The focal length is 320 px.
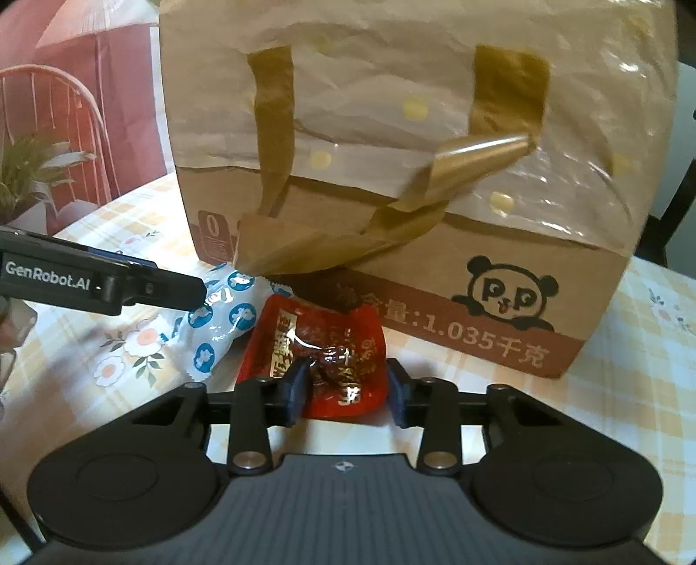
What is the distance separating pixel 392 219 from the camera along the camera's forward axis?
0.471 ft

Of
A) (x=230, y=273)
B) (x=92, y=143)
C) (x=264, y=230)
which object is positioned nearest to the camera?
(x=264, y=230)

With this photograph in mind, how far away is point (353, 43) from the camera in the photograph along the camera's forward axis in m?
0.11

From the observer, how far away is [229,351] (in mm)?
178

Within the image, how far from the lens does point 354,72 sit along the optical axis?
11.5 centimetres

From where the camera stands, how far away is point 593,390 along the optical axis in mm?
145

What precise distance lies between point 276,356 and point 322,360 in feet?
0.08

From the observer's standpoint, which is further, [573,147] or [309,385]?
[309,385]

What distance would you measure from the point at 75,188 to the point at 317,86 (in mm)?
522

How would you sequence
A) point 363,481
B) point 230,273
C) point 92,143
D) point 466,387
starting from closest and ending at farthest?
point 363,481 < point 466,387 < point 230,273 < point 92,143

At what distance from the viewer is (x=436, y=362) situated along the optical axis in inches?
6.74

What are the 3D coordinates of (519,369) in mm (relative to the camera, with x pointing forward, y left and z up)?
(160, -99, -46)

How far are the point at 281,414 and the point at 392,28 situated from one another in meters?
0.14

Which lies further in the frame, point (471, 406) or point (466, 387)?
point (466, 387)

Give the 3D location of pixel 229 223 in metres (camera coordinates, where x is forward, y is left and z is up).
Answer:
(0.211, 0.080, 0.045)

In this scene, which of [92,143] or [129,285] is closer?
[129,285]

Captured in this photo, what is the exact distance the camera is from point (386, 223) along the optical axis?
0.478 ft

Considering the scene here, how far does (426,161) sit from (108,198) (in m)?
0.58

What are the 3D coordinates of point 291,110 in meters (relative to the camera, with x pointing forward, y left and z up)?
(0.139, 0.026, 0.087)

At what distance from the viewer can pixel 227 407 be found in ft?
0.28

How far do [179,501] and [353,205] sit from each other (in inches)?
5.40

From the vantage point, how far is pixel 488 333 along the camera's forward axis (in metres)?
0.16

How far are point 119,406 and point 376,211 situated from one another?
0.18 metres
